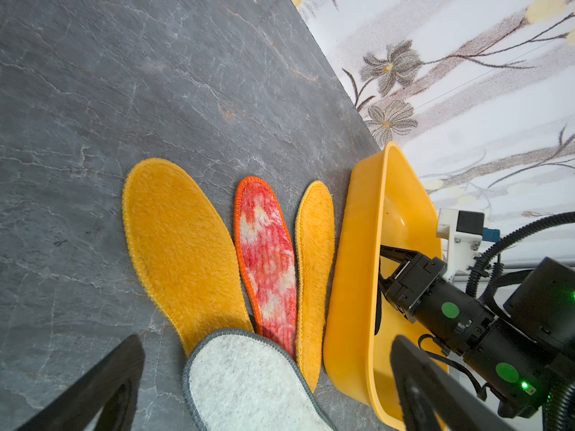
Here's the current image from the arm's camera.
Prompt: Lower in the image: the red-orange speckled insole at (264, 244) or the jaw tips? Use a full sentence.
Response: The jaw tips are lower in the image.

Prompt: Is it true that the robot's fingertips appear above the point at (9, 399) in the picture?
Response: Yes.

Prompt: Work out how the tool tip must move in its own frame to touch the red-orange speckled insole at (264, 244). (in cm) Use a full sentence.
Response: Measured from the fingertips in the gripper's frame, the red-orange speckled insole at (264, 244) lies 0.5 cm to the left, 5.1 cm down and 14.4 cm forward.

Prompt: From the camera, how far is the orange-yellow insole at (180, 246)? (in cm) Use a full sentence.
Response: Measured from the camera, the orange-yellow insole at (180, 246) is 18.9 cm away.

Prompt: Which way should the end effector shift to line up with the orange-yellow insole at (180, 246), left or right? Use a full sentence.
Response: Relative to my fingers, the orange-yellow insole at (180, 246) is on my left.

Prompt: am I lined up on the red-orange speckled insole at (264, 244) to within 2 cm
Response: no

